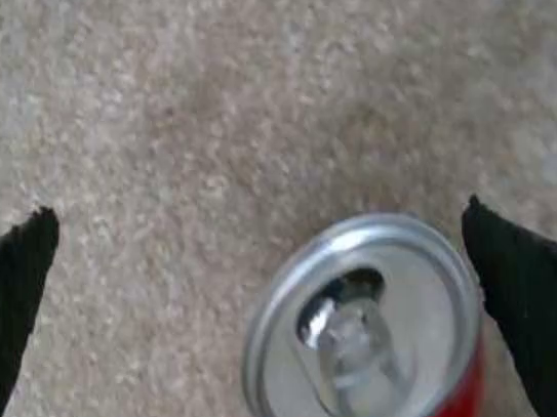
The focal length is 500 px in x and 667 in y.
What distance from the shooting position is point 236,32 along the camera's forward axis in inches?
5.44

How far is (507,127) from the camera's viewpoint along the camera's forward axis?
134 millimetres

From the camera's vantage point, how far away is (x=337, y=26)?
0.441ft

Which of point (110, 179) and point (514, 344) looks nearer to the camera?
point (514, 344)

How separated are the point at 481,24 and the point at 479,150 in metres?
0.02

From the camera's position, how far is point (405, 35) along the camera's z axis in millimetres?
133

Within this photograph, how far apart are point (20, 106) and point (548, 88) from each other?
0.488ft

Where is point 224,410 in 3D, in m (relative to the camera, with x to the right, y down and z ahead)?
(-0.018, 0.050, 0.163)

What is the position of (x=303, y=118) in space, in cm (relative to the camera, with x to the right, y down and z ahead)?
(0.6, -1.9, 14.1)

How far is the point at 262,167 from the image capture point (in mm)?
145

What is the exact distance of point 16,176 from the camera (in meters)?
0.16

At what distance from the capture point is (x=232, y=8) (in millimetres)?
137

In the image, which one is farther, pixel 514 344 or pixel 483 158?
pixel 483 158

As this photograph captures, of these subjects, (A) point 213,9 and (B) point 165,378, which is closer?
(A) point 213,9

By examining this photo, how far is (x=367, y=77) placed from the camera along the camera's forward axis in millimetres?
136

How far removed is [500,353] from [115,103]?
0.12 meters

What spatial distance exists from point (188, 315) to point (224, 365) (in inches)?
0.66
